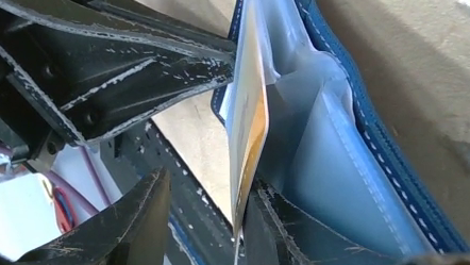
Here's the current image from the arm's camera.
Picture the camera frozen in place: which way must the card holder at 331,159 move to reach the horizontal centre of the image? Answer: left
Moving the amber credit card at 248,137 horizontally to reach the card holder at 331,159: right or left? Answer: right
